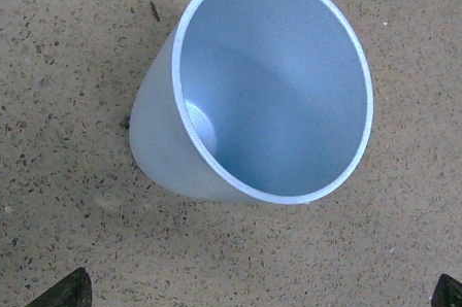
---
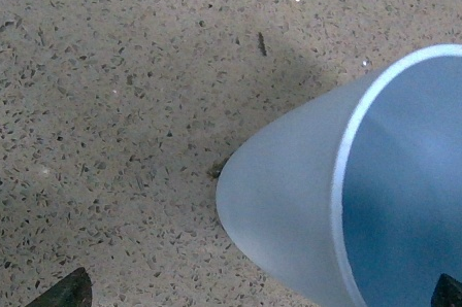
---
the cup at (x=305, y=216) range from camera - 0.10 m.
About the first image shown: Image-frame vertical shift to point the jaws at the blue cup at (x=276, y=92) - Up.
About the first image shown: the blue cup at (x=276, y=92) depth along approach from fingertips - 0.11 m.
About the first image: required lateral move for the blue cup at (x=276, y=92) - Right.
